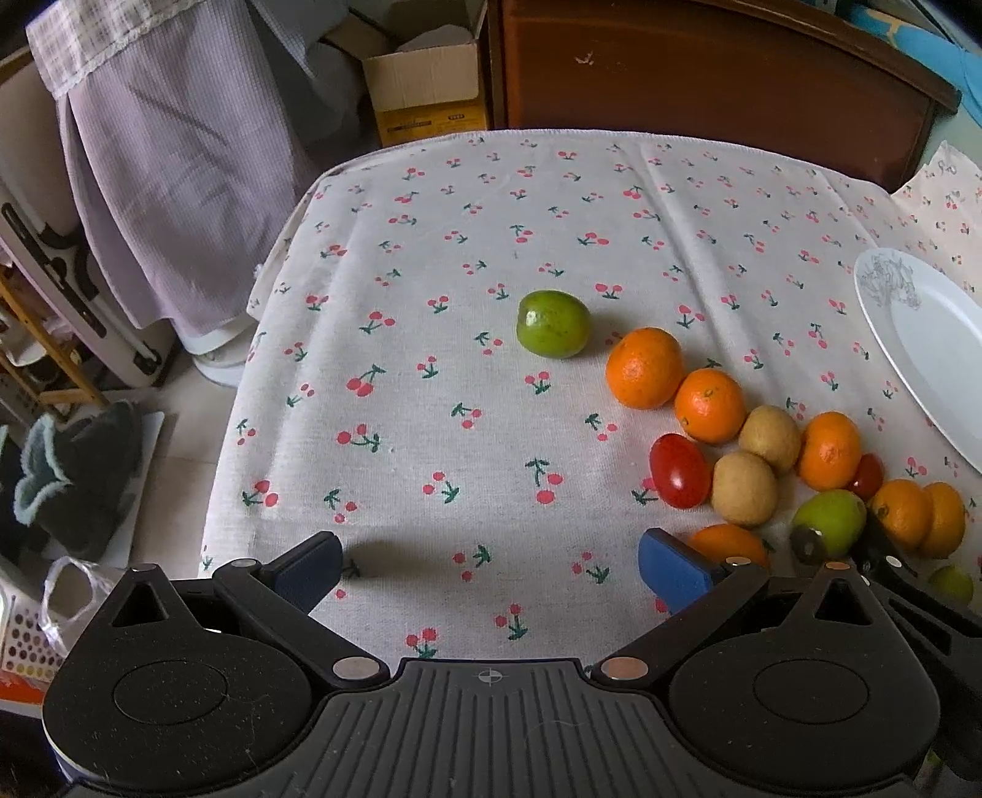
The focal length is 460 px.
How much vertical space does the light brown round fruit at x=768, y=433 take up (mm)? Approx. 22 mm
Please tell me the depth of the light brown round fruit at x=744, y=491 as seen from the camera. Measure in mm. Approx. 137 mm
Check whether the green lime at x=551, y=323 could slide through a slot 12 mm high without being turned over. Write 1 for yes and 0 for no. 0
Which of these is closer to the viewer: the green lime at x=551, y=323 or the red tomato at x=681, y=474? The red tomato
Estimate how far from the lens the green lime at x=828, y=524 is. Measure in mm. Approx. 125 mm
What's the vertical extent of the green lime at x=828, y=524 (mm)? Approx. 23 mm
